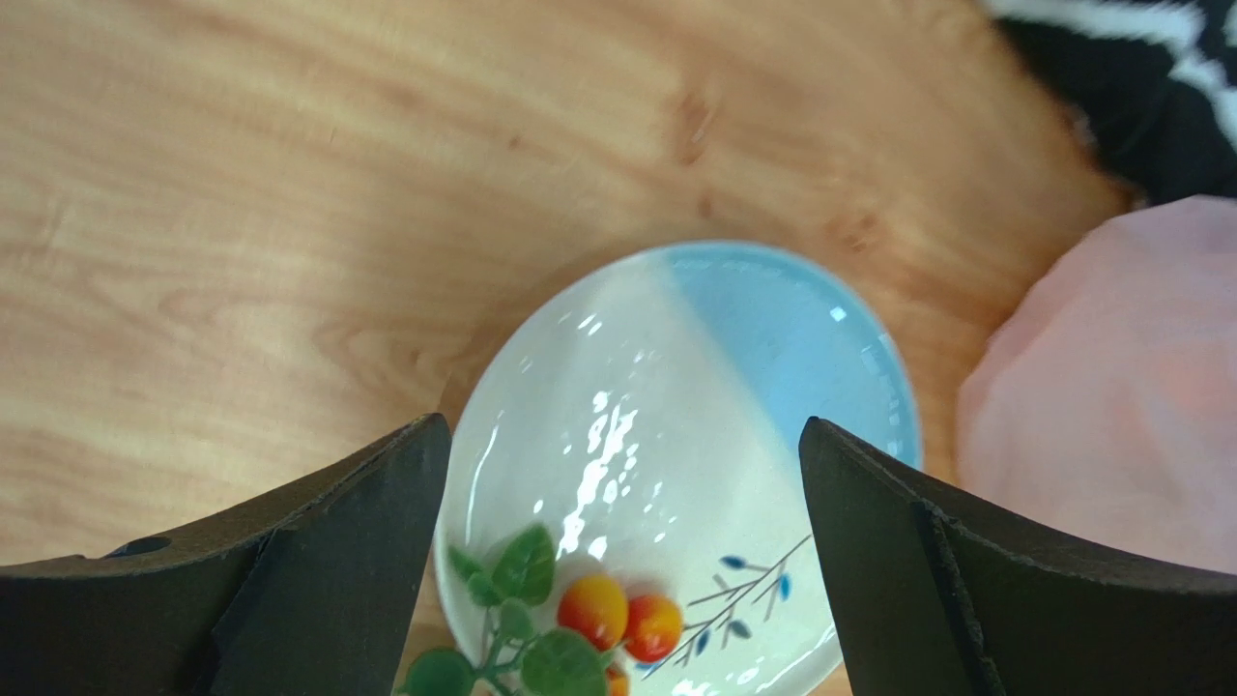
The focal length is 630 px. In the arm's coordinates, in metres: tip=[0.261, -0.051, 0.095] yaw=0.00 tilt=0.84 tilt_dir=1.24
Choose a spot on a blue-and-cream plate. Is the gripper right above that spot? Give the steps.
Blue-and-cream plate: pixel (650, 392)
Going straight down, the gripper lands at: (548, 385)
Offset right in the image ≈ 0.040 m
Offset up in the image ≈ -0.004 m
Image right, in the arm's axes = (cos(yaw), sin(yaw)) = (cos(0.00), sin(0.00)) = (1.000, 0.000)
Image up, in the arm's axes = (-sin(yaw), cos(yaw)) = (0.000, 1.000)
Move = offset right × image right + offset up × image up = 0.040 × (1.000, 0.000) + (-0.004) × (0.000, 1.000) = (0.040, -0.004) m
Goal = tip + move = (0.261, -0.051) + (0.040, -0.004) = (0.301, -0.055) m
Distance to move = √(0.040² + (-0.004)²) = 0.040 m
Lined up (within 0.02 m)? 0.040 ≥ 0.02, so no
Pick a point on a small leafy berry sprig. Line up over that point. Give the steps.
Small leafy berry sprig: pixel (556, 660)
Going straight down, the gripper lands at: (548, 385)
Offset right in the image ≈ -0.001 m
Offset up in the image ≈ -0.093 m
Image right, in the arm's axes = (cos(yaw), sin(yaw)) = (cos(0.00), sin(0.00)) = (1.000, 0.000)
Image up, in the arm's axes = (-sin(yaw), cos(yaw)) = (0.000, 1.000)
Move = offset right × image right + offset up × image up = -0.001 × (1.000, 0.000) + (-0.093) × (0.000, 1.000) = (-0.001, -0.093) m
Goal = tip + move = (0.261, -0.051) + (-0.001, -0.093) = (0.260, -0.144) m
Distance to move = √((-0.001)² + (-0.093)²) = 0.093 m
Already lined up (within 0.02 m)? 0.093 ≥ 0.02, so no
